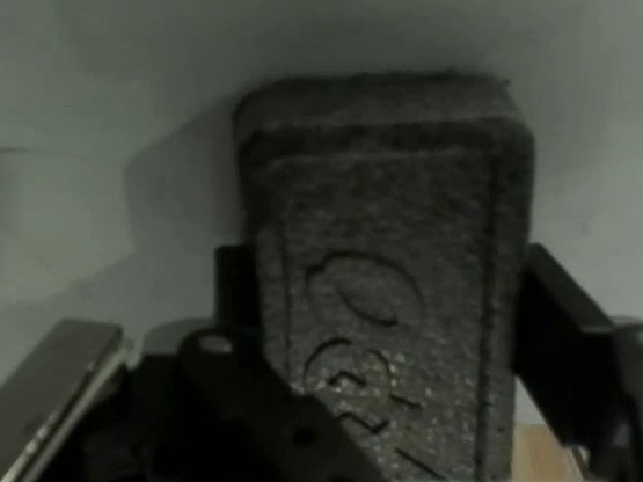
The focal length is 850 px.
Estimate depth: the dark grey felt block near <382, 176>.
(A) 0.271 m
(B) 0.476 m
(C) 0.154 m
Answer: C
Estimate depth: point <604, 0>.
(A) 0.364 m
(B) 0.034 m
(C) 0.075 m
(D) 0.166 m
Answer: D
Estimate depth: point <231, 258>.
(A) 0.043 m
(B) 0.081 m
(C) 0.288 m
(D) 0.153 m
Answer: D
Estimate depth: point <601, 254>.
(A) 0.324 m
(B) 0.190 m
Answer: B
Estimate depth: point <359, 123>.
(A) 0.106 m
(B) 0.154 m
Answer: B
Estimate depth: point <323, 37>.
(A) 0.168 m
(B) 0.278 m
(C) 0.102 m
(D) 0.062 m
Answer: A
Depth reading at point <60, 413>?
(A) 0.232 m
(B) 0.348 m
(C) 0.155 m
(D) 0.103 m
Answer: D
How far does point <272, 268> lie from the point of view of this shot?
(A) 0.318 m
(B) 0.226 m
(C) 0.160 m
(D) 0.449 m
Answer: C
